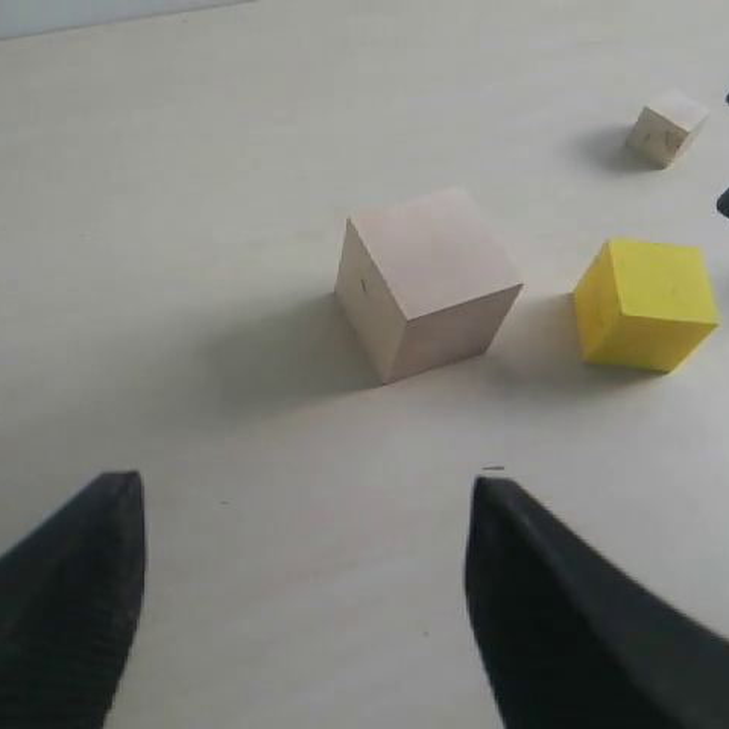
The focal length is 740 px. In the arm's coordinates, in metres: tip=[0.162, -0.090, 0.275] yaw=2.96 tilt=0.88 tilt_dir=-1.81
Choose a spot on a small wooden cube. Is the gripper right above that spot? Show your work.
Small wooden cube: at (429, 287)
Going straight down, the gripper lands at: (264, 686)
Gap right in the image ≈ 0.085 m
Gap up in the image ≈ 0.200 m
Image right, in the arm's axes = (cos(yaw), sin(yaw)) = (cos(2.96), sin(2.96)) = (-0.984, 0.181)
Image up, in the arm's axes = (-sin(yaw), cos(yaw)) = (-0.181, -0.984)
Move = gap right · image right + gap up · image up = 0.085 · (-0.984, 0.181) + 0.200 · (-0.181, -0.984) = (-0.120, -0.181) m
New position = tip + move = (0.162, -0.090) + (-0.120, -0.181) = (0.042, -0.271) m
Length of the move = √((-0.120)² + (-0.181)²) = 0.217 m
Lined up (within 0.02 m)? 0.217 ≥ 0.02, so no
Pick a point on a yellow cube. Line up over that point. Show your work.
Yellow cube: at (641, 296)
Going straight down, the gripper lands at: (264, 686)
Gap right in the image ≈ 0.220 m
Gap up in the image ≈ 0.212 m
Image right, in the arm's axes = (cos(yaw), sin(yaw)) = (cos(2.96), sin(2.96)) = (-0.984, 0.181)
Image up, in the arm's axes = (-sin(yaw), cos(yaw)) = (-0.181, -0.984)
Move = gap right · image right + gap up · image up = 0.220 · (-0.984, 0.181) + 0.212 · (-0.181, -0.984) = (-0.255, -0.169) m
New position = tip + move = (0.162, -0.090) + (-0.255, -0.169) = (-0.093, -0.259) m
Length of the move = √((-0.255)² + (-0.169)²) = 0.306 m
Already lined up (within 0.02 m)? 0.306 ≥ 0.02, so no
